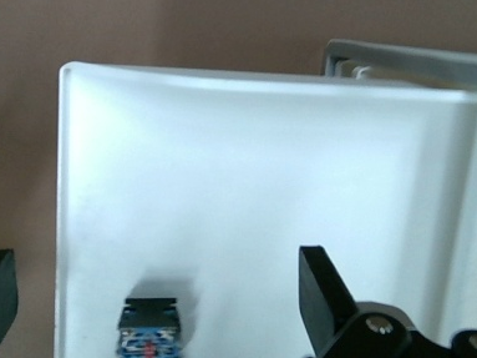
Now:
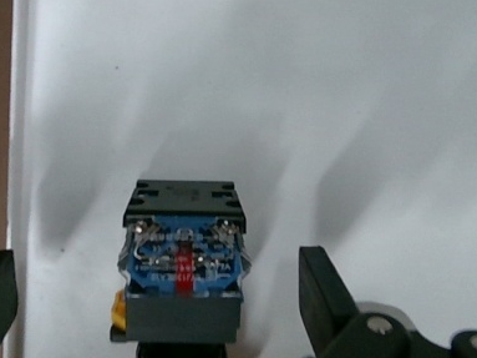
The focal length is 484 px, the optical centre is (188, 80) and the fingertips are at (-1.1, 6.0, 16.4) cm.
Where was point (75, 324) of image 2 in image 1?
out of view
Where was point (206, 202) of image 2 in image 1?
[160, 315]
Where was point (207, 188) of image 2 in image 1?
[161, 305]
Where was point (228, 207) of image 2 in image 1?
[171, 318]
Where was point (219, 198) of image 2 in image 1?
[167, 312]
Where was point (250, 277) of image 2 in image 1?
[183, 355]
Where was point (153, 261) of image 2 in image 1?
[133, 350]
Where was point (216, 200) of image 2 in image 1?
[165, 313]
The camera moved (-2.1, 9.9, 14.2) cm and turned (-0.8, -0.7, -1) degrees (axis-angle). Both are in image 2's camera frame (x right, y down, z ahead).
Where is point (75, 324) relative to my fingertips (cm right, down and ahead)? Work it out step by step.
Same point in image 1: out of view, so can't triangulate
Depth ≈ 17.2 cm
Right of the camera ≈ -4.1 cm
Down from the camera ≈ 8.8 cm
From the fingertips = (right, down, depth) − fingertips = (-4.1, 8.8, 17.2) − (-1.1, 6.0, 16.4) = (-3.0, 2.8, 0.8) cm
Between the fingers? no
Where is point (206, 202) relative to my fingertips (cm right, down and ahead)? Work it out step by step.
Same point in image 1: (160, 315)
Lens distortion: small
Corrected for the turn = (160, 315) rotated by (0.8, 0.7, 1) degrees = (162, 306)
Parallax in y = 306 − 202 = 104 px
Pixels from centre = 306 − 80 = 226 px
Depth = (focal length × move down − pixels from centre × move ahead) / parallax = (484 × 9.9 − 226 × 14.2) / 104 = (4791.6 − 3209.2) / 104 = 1582.4 / 104 = 15.2 cm
Right of the camera = (x − centre x) × depth / focal length = (206 − 188) × 15.2 / 484 = 0.6 cm
Down from the camera = (y − centre y) × depth / focal length = (202 − 80) × 15.2 / 484 = 3.8 cm
From the fingertips = (right, down, depth) − fingertips = (0.6, 3.8, 15.2) − (-1.1, 6.0, 16.4) = (1.7, -2.2, -1.2) cm
Between the fingers? no
